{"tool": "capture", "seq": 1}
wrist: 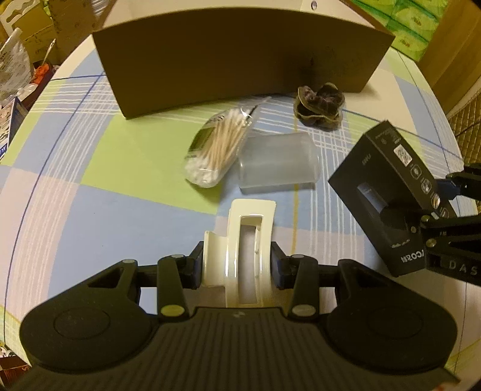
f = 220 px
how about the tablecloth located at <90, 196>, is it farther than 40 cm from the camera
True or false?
False.

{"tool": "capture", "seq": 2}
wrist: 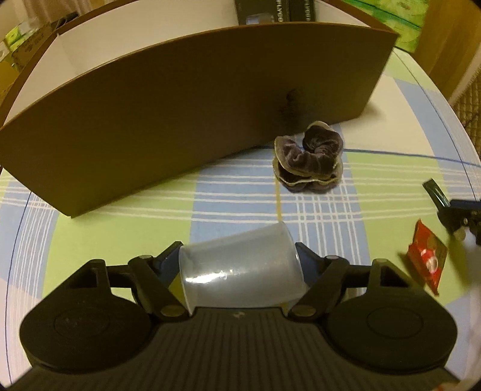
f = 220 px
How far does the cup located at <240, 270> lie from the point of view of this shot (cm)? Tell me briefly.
Approximately 11.9 cm.

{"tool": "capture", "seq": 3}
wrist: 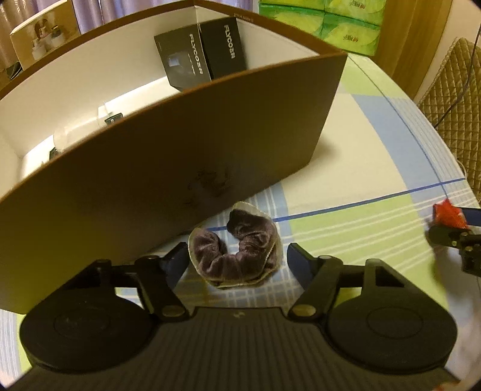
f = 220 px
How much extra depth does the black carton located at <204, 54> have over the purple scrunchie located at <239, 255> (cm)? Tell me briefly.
Just about 4.7 cm.

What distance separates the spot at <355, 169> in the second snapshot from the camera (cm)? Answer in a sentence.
That's 19.7 cm.

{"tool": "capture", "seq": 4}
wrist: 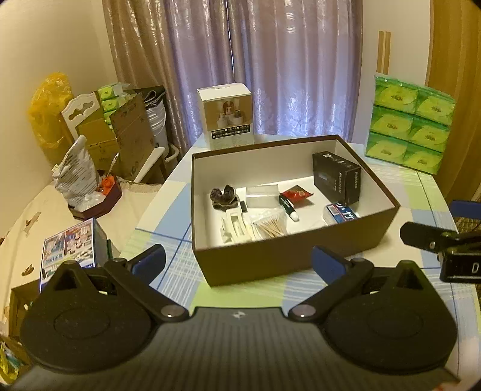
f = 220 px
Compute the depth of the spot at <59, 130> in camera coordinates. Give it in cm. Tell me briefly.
102.6 cm from the camera.

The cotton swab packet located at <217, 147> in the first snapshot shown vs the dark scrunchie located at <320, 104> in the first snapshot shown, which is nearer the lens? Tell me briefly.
Going with the cotton swab packet.

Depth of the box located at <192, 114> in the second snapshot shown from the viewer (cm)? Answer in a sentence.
I'd estimate 13.9 cm.

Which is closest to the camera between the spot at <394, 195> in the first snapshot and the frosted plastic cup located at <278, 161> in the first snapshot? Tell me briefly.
Going with the spot at <394, 195> in the first snapshot.

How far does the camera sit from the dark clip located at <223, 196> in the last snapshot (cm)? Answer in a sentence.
It's about 48.2 cm away.

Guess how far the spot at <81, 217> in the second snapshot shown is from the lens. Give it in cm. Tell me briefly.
About 17.3 cm from the camera.

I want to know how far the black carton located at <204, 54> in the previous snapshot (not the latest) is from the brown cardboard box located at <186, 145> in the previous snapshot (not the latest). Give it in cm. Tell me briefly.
Straight line: 12.6 cm.

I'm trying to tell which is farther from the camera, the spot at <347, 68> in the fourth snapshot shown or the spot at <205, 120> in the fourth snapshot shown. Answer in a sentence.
The spot at <347, 68> in the fourth snapshot shown, it's more distant.

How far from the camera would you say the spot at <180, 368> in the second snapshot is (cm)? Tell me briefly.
Roughly 3.8 cm.

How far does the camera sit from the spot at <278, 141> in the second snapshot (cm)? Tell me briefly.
17.3 cm, roughly.

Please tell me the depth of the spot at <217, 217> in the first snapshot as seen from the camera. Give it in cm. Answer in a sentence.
I'd estimate 19.2 cm.

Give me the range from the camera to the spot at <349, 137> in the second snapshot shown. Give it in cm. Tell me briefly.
Roughly 21.5 cm.

